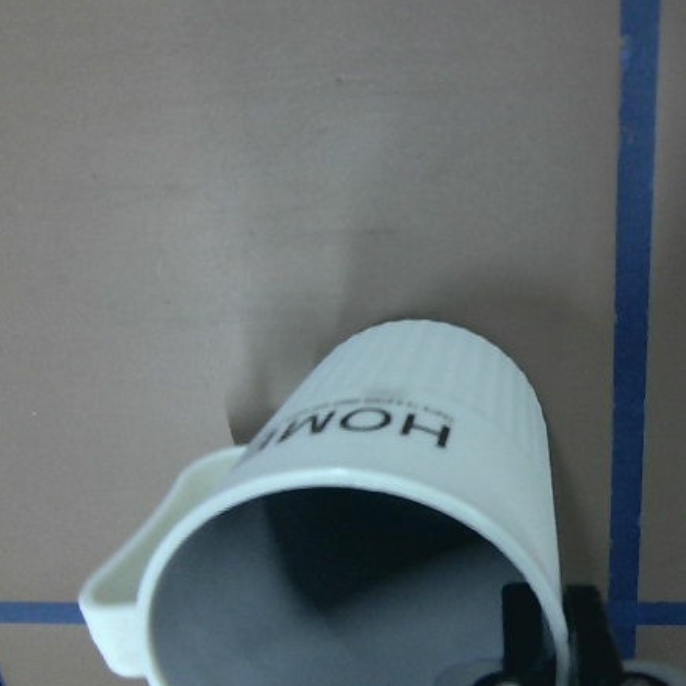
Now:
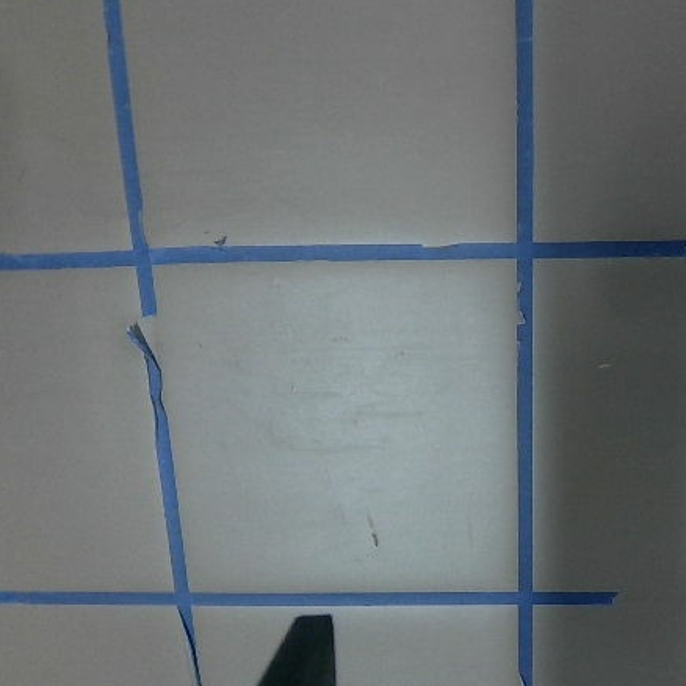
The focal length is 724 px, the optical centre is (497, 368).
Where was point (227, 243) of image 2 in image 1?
out of view
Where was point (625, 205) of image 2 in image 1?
out of view
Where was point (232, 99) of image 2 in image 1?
out of view
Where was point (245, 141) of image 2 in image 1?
out of view
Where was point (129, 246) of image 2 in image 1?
out of view
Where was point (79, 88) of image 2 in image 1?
out of view
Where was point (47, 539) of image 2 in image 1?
out of view
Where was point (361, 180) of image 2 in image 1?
out of view
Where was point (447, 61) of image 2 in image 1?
out of view
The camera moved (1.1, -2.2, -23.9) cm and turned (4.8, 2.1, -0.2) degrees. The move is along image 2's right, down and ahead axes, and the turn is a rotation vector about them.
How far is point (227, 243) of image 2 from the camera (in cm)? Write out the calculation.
In image 1: out of view, so can't triangulate
Depth by eye ≈ 45.5 cm
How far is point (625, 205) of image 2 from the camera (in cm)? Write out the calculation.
In image 1: out of view, so can't triangulate
Depth by eye ≈ 44.5 cm
